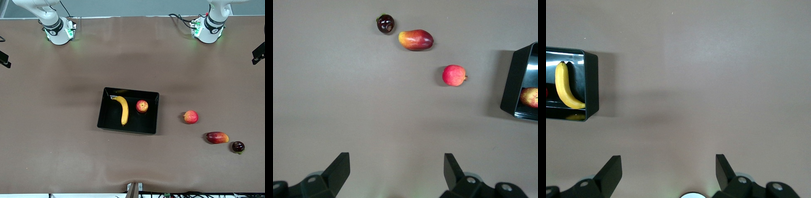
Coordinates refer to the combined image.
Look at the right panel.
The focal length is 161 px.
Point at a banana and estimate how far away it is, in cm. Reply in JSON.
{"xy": [564, 88], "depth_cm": 57.4}
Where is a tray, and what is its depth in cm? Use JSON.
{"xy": [592, 86], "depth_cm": 56.3}
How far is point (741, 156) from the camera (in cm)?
65.8
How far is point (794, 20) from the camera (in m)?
0.552
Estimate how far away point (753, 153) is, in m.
0.655
